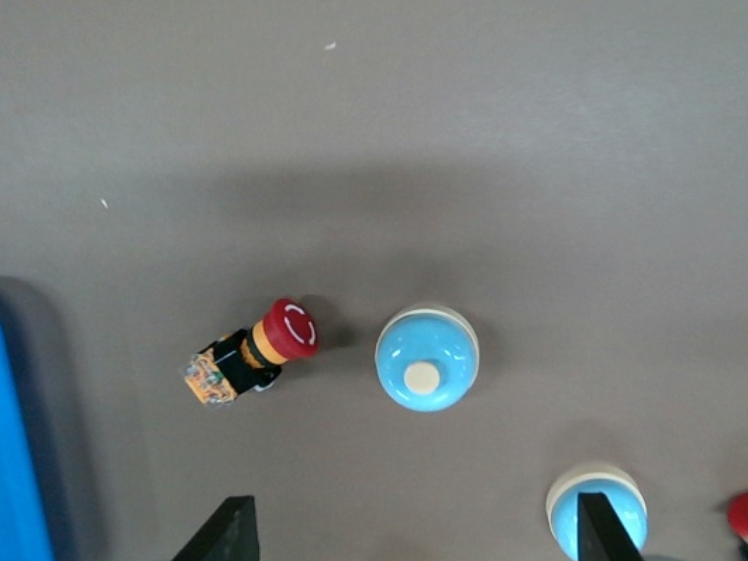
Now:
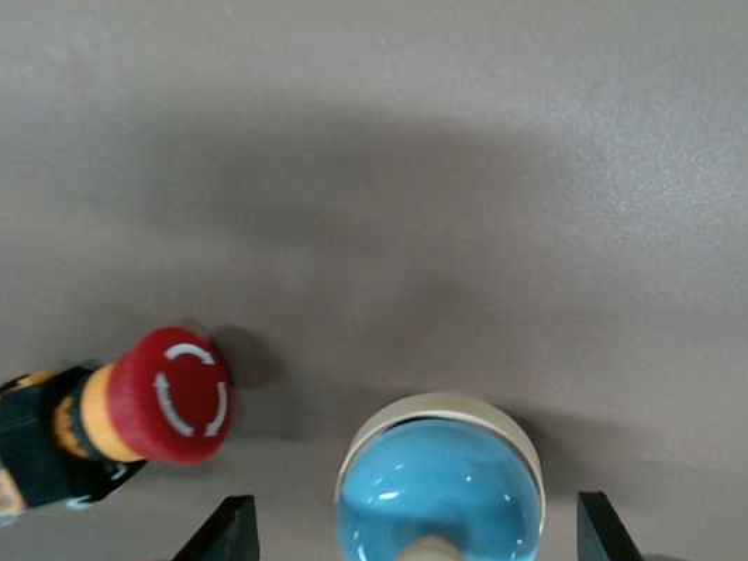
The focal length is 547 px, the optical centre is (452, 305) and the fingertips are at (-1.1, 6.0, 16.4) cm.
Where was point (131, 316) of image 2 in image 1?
[258, 302]
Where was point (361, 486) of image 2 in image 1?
[386, 349]
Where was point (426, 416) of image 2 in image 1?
[414, 316]
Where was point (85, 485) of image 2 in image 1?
[262, 379]
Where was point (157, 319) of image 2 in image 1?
[271, 299]
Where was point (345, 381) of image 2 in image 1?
[371, 309]
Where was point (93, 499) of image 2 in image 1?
[266, 385]
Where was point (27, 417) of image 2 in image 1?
[230, 351]
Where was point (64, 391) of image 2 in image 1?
[241, 337]
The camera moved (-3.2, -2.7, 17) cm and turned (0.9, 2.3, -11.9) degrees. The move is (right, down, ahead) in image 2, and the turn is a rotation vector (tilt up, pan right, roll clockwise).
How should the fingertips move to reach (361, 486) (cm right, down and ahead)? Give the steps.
In image 1: (386, 349)
Lens distortion: small
With the camera's turn undone = (386, 349) rotated by (-0.9, -2.3, 11.9) degrees = (355, 341)
Parallax in y = 341 - 486 = -145 px
Pixels from centre = 341 - 305 = 36 px
Depth = (focal length * move down - pixels from centre * move ahead) / parallax = (547 * (-2.7) - 36 * 17) / (-145) = (-1476.9 - 612) / (-145) = -2088.9 / (-145) = 14.4 cm
Right of the camera = (x - centre x) * depth / focal length = (361 - 452) * 14.4 / 547 = -2.4 cm
Down from the camera = (y - centre y) * depth / focal length = (486 - 305) * 14.4 / 547 = 4.8 cm
From the fingertips = (right, down, depth) - fingertips = (-2.4, 4.8, 14.4) - (-1.1, 6.0, 16.4) = (-1.3, -1.2, -2.0) cm
Would closing now pinch that exact spot? maybe
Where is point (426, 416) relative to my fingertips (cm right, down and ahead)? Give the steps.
In image 1: (414, 316)
Lens distortion: small
With the camera's turn undone = (414, 316) rotated by (-0.9, -2.3, 11.9) degrees = (390, 314)
Parallax in y = 314 - 416 = -102 px
Pixels from centre = 314 - 305 = 9 px
Depth = (focal length * move down - pixels from centre * move ahead) / parallax = (547 * (-2.7) - 9 * 17) / (-102) = (-1476.9 - 153) / (-102) = -1629.9 / (-102) = 16.0 cm
Right of the camera = (x - centre x) * depth / focal length = (426 - 452) * 16.0 / 547 = -0.8 cm
Down from the camera = (y - centre y) * depth / focal length = (416 - 305) * 16.0 / 547 = 3.2 cm
From the fingertips = (right, down, depth) - fingertips = (-0.8, 3.2, 16.0) - (-1.1, 6.0, 16.4) = (0.3, -2.8, -0.4) cm
Would closing now pinch that exact spot? no
